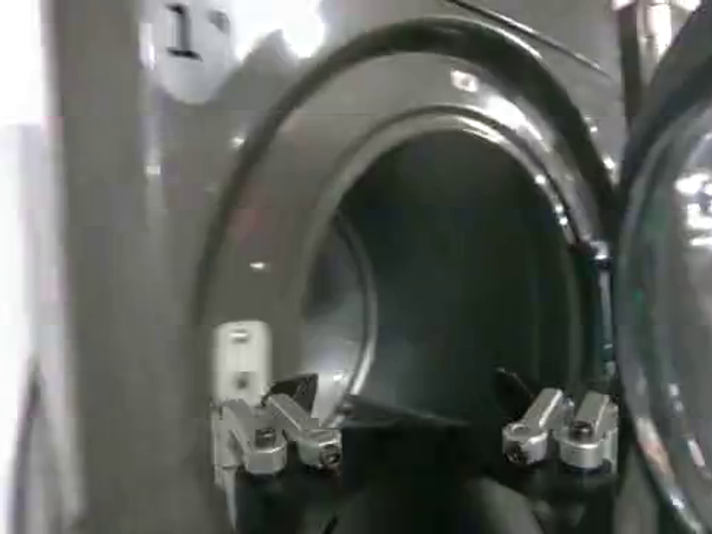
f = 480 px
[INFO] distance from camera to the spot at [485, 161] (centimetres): 49.2
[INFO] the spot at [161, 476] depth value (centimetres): 28.7
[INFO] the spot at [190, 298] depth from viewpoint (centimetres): 29.9
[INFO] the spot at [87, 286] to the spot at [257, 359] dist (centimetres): 10.8
